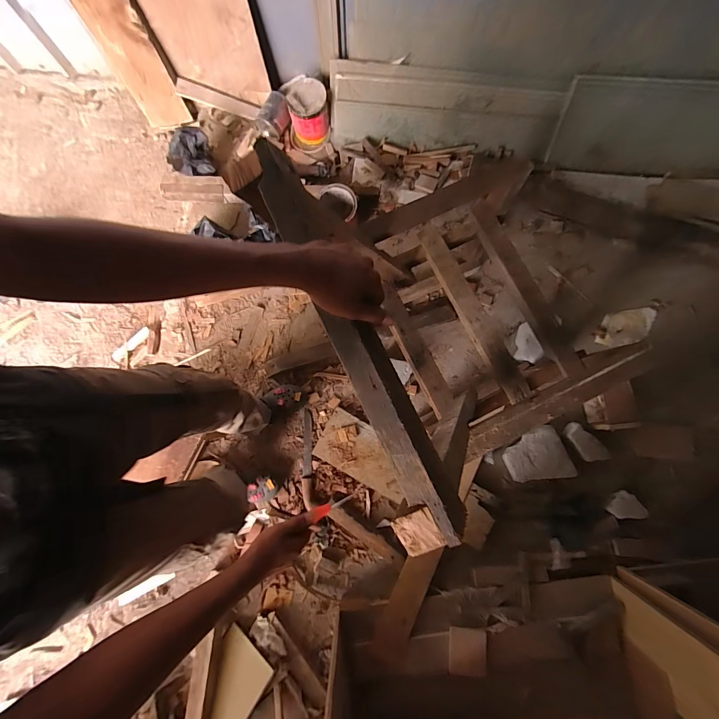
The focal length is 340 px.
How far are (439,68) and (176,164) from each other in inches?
40.58

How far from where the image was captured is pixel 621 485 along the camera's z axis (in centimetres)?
118.8

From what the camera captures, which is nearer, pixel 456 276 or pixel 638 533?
pixel 456 276

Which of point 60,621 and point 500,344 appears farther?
point 500,344

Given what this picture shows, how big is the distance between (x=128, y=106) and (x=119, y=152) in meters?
0.233

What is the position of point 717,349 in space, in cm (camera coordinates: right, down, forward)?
(137.7, -3.7, 132.0)

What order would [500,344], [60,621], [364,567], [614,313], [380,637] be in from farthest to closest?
[614,313]
[364,567]
[380,637]
[500,344]
[60,621]

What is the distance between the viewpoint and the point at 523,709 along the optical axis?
1058 mm

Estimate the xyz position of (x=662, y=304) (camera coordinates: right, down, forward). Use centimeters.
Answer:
(117.2, -21.3, 132.9)

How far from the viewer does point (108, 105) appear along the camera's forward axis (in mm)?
1534

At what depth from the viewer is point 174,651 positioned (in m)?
0.389

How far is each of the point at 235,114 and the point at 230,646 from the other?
6.428 feet

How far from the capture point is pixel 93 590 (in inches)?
18.17

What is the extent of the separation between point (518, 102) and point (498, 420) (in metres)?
1.278

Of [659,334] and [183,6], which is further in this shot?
[659,334]

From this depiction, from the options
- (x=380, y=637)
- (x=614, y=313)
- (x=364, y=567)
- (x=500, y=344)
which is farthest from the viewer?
(x=614, y=313)

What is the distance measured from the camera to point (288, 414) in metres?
1.274

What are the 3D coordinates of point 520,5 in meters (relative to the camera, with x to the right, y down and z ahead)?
(0.513, -1.131, 1.095)

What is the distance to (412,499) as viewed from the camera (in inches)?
15.19

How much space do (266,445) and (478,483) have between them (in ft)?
2.502

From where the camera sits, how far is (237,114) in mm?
1410

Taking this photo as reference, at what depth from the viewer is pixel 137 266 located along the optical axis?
0.328 metres

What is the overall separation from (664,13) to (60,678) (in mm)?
1951
